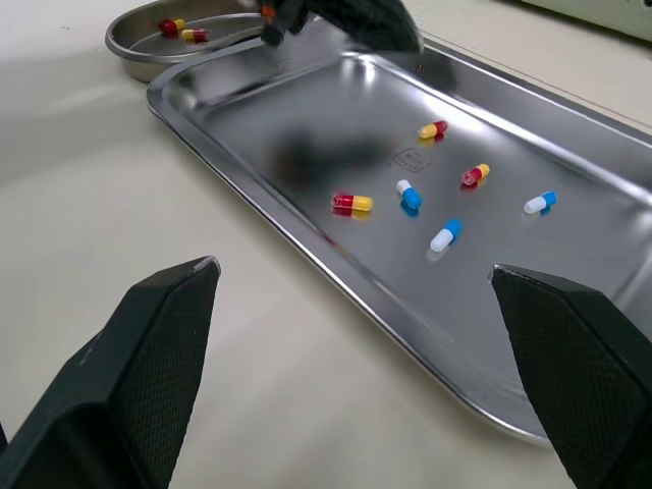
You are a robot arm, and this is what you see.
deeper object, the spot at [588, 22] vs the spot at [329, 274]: The spot at [588, 22].
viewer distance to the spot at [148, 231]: 0.200 m.
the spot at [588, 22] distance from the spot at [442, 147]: 0.297 m.
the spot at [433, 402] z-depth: 0.146 m.
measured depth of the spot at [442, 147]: 0.254 m.
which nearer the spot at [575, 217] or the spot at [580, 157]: The spot at [575, 217].
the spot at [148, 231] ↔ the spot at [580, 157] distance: 0.260 m.
